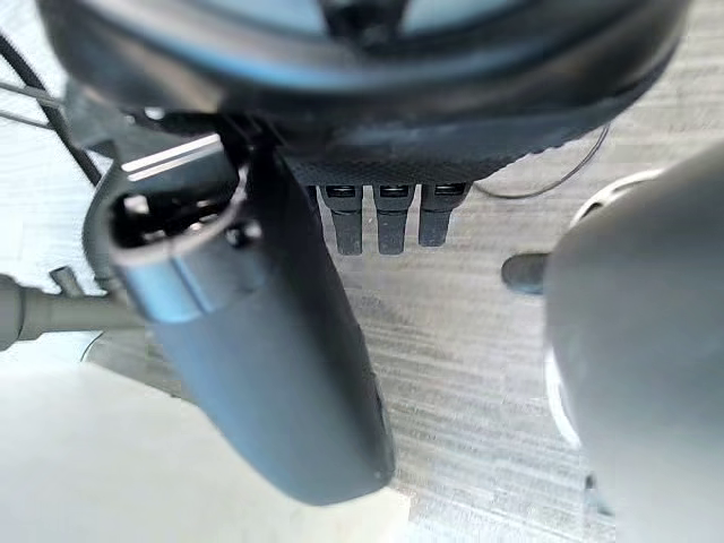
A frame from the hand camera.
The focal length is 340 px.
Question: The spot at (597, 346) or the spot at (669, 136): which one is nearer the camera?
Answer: spot at (597, 346)

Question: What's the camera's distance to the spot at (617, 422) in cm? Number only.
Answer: 9.1

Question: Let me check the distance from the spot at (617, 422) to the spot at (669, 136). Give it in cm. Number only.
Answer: 58.3

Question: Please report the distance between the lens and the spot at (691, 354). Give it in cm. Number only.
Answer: 7.9

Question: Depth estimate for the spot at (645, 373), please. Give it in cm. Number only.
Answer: 8.6

